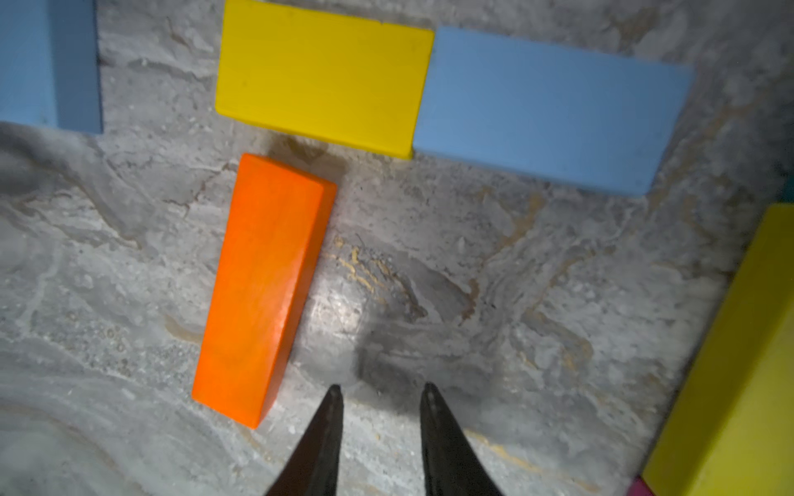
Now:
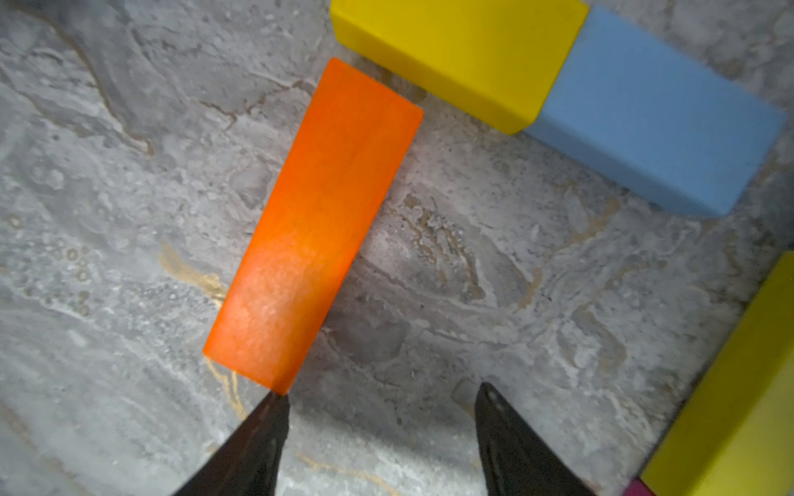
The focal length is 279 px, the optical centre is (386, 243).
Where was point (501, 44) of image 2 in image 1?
[360, 93]
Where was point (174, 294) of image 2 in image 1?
[181, 352]
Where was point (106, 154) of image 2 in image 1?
[113, 256]
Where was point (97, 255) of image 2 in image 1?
[125, 331]
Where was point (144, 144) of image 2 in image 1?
[134, 242]
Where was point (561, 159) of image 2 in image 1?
[471, 168]
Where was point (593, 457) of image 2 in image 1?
[582, 457]
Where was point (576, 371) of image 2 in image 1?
[540, 373]
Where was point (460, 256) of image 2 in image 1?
[395, 280]
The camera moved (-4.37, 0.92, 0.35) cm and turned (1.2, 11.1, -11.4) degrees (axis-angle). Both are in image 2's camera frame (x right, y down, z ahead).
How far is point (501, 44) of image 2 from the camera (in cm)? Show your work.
Same point in image 1: (360, 93)
Lens distortion: small, but non-square pixels can throw off triangulation
Depth: about 7.1 cm
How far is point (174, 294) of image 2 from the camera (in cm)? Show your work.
Same point in image 1: (181, 352)
Lens distortion: small
With the camera's turn undone = (181, 352) rotated by (-1.2, -11.1, 11.4) degrees = (57, 324)
Shift in x = 57 - 174 = -117 px
Pixels from centre = 57 - 386 = -329 px
Depth = (focal length * move right - pixels from centre * move ahead) / shift = (279 * (-4.37) - (-329) * 0.35) / (-117) = (-1219.23 - (-115.15)) / (-117) = -1104.08 / (-117) = 9.4 cm
